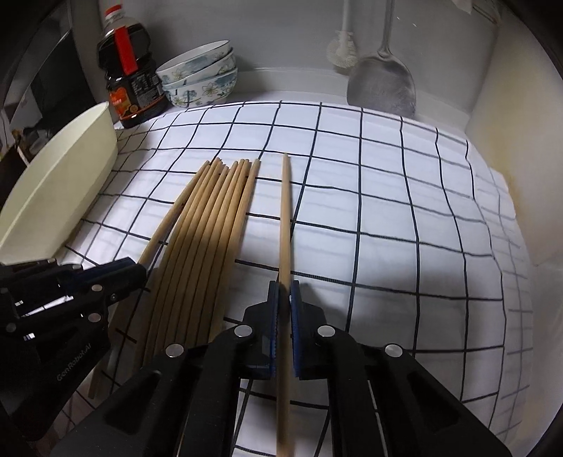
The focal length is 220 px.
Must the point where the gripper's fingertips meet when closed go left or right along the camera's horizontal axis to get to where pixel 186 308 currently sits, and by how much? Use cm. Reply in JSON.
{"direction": "left", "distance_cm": 6.1}

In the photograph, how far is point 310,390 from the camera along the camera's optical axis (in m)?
0.098

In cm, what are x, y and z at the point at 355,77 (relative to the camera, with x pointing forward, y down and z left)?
(19.7, -19.5, -8.7)

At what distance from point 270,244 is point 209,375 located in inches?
4.02

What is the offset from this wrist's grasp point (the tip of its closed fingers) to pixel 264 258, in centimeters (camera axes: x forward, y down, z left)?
(1.2, -2.4, 1.3)

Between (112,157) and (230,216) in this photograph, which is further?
(112,157)

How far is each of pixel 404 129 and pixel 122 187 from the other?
0.322 meters

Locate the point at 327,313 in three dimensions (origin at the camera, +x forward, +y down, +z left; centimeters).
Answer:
(12.1, 4.3, -2.6)

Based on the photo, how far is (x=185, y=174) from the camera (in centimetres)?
19.0

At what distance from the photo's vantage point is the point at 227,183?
0.575ft

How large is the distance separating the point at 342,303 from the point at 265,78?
0.351 meters

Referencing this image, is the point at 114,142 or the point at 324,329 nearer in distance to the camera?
the point at 324,329

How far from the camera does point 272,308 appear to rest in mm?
91

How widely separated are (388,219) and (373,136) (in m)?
0.103

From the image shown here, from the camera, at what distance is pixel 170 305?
0.400ft

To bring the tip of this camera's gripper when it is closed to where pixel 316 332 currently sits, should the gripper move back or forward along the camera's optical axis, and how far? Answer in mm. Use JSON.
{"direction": "back", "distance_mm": 54}

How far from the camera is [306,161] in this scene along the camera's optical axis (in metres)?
0.190

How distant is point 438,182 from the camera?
0.174 m

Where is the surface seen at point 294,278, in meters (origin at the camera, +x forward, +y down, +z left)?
(0.133, 0.024, -0.007)

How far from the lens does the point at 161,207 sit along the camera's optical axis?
0.557 ft

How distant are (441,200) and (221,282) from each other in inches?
7.85

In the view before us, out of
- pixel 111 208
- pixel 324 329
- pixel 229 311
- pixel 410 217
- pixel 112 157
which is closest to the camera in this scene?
pixel 324 329

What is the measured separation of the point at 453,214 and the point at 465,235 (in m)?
0.023

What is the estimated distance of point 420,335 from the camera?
107mm

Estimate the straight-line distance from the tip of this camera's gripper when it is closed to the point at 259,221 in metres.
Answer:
0.059

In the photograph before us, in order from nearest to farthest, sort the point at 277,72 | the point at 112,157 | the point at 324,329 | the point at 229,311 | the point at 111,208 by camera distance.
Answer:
the point at 324,329, the point at 229,311, the point at 111,208, the point at 112,157, the point at 277,72
